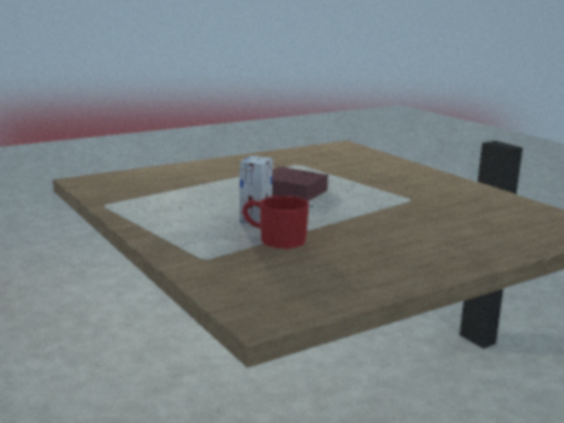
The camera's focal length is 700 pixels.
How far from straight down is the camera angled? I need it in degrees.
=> 71
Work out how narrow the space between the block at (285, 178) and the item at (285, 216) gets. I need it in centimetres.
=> 17.1
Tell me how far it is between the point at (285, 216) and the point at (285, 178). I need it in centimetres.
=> 29.9
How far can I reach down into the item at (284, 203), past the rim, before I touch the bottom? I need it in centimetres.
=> 6.1
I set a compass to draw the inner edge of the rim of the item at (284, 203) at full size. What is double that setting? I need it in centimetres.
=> 7.6
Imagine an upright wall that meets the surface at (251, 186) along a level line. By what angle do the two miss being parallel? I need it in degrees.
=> 0
